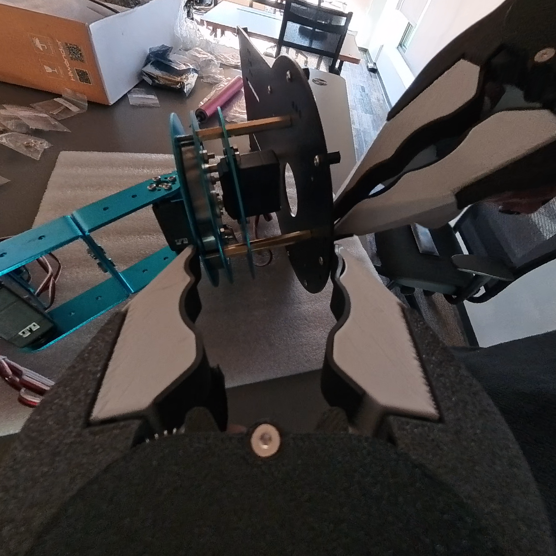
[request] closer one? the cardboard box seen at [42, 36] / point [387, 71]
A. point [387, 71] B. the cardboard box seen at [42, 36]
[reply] B. the cardboard box seen at [42, 36]
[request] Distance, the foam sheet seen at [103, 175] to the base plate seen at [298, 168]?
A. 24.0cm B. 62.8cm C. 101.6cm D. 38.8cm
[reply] A. 24.0cm
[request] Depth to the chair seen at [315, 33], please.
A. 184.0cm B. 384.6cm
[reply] A. 184.0cm
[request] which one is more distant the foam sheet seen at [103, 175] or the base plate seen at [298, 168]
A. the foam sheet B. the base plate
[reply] A. the foam sheet
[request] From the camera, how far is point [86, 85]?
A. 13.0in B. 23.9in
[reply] A. 13.0in
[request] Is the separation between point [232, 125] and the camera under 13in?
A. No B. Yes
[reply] B. Yes
